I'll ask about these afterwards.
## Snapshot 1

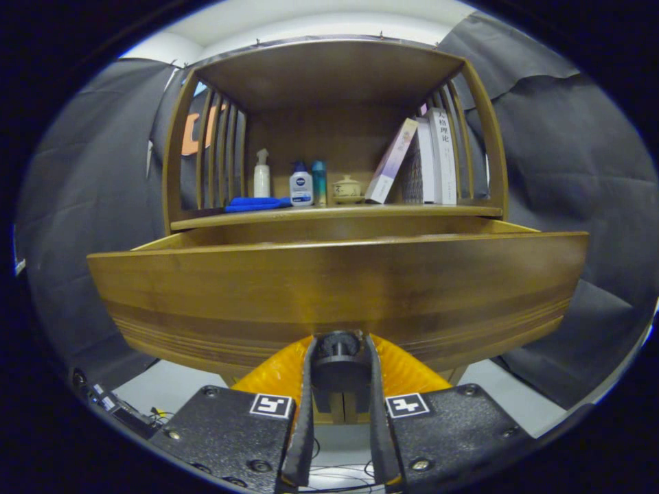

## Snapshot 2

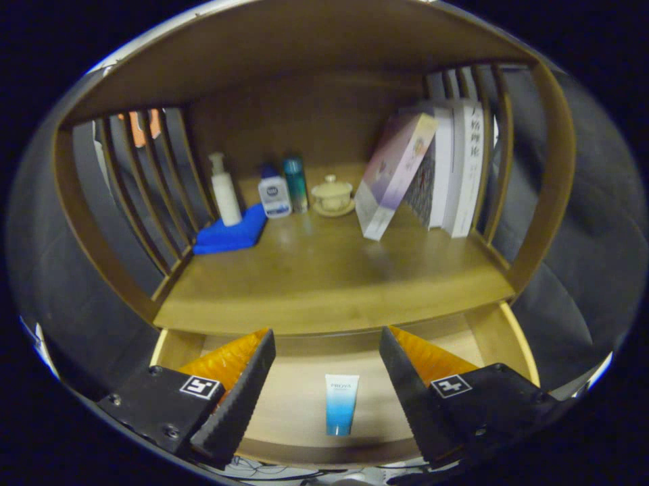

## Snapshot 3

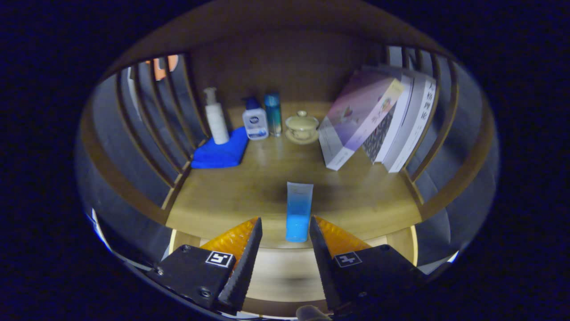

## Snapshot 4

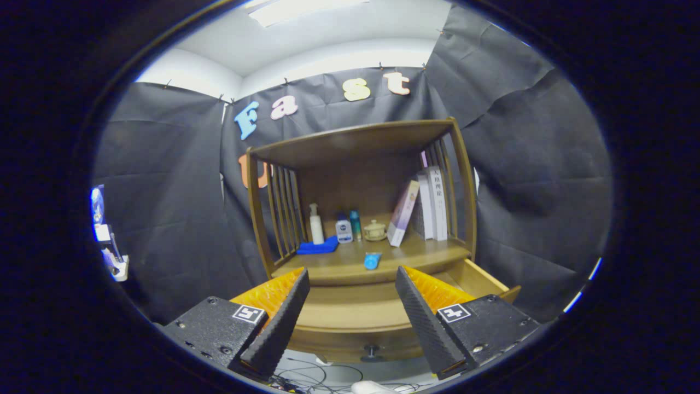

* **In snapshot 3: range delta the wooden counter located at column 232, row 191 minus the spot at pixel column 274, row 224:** 0.053 metres.
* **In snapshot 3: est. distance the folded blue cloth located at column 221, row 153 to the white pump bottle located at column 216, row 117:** 0.113 metres.
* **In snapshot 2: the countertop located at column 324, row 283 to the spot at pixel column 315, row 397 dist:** 0.192 metres.
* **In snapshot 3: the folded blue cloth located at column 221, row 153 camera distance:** 0.321 metres.
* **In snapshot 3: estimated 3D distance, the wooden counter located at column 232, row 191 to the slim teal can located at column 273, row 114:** 0.238 metres.
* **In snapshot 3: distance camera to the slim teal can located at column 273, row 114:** 0.352 metres.
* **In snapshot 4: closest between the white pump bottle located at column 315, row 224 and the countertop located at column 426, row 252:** The countertop.
